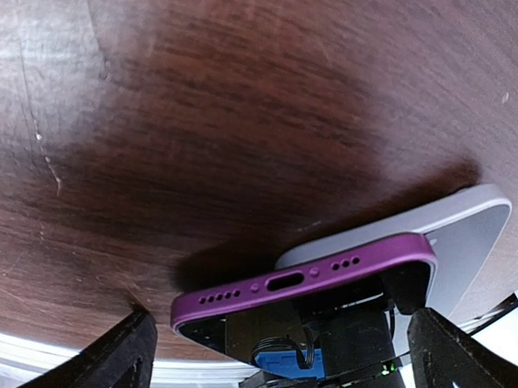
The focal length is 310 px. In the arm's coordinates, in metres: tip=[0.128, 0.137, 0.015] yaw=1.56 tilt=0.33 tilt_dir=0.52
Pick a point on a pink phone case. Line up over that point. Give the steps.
Pink phone case: pixel (328, 272)
Going straight down, the gripper lands at: (281, 334)
Offset right in the image: about 0.011 m
Offset up in the image: about 0.041 m
Image right, in the arm's axes = (cos(yaw), sin(yaw)) = (cos(1.56), sin(1.56)) = (0.011, 1.000)
Image up, in the arm's axes = (-sin(yaw), cos(yaw)) = (-1.000, 0.011)
Move = offset right * image right + offset up * image up = 0.011 * (0.011, 1.000) + 0.041 * (-1.000, 0.011) = (-0.041, 0.011) m
New position = tip + move = (0.128, 0.137) + (-0.041, 0.011) = (0.087, 0.148) m
Length of the move = sqrt((-0.041)^2 + 0.011^2) = 0.042 m
Lined up to begin with (within 0.02 m)? 0.042 >= 0.02, so no
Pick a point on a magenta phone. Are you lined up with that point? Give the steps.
Magenta phone: pixel (318, 318)
Going straight down, the gripper lands at: (281, 334)
Offset right in the image: about 0.009 m
Offset up in the image: about 0.022 m
Image right, in the arm's axes = (cos(yaw), sin(yaw)) = (cos(1.56), sin(1.56)) = (0.011, 1.000)
Image up, in the arm's axes = (-sin(yaw), cos(yaw)) = (-1.000, 0.011)
Move = offset right * image right + offset up * image up = 0.009 * (0.011, 1.000) + 0.022 * (-1.000, 0.011) = (-0.022, 0.009) m
New position = tip + move = (0.128, 0.137) + (-0.022, 0.009) = (0.106, 0.146) m
Length of the move = sqrt((-0.022)^2 + 0.009^2) = 0.024 m
Lined up (within 0.02 m)? 0.024 >= 0.02, so no
